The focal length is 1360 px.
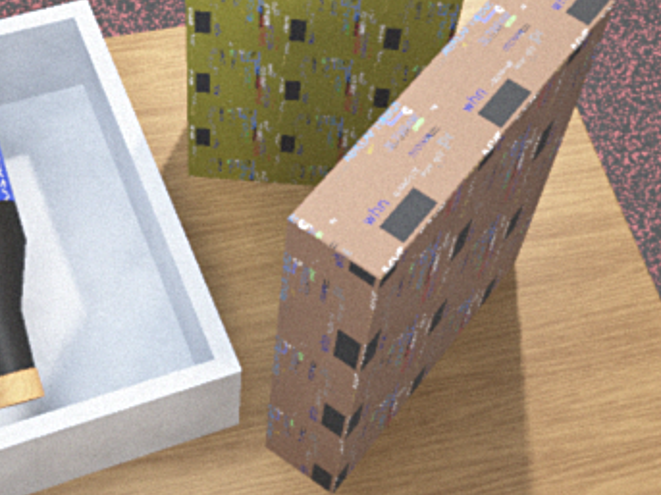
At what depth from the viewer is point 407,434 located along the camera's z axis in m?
0.862

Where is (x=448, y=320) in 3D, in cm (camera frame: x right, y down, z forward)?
(7.2, 4.5, 83.4)

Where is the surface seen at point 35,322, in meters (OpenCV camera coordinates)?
(-0.191, 0.049, 0.879)

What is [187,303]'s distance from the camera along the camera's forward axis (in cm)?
82.9

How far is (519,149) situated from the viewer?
2.359 ft

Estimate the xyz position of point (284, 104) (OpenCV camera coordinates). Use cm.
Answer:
(-3.0, -9.2, 88.1)

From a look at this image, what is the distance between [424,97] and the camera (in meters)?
0.671

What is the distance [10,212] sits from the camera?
79.9 centimetres

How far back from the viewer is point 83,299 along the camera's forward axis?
35.09 inches

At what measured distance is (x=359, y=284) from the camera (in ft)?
2.064

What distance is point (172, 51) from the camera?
1.011 m

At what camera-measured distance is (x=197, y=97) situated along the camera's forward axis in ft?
2.880
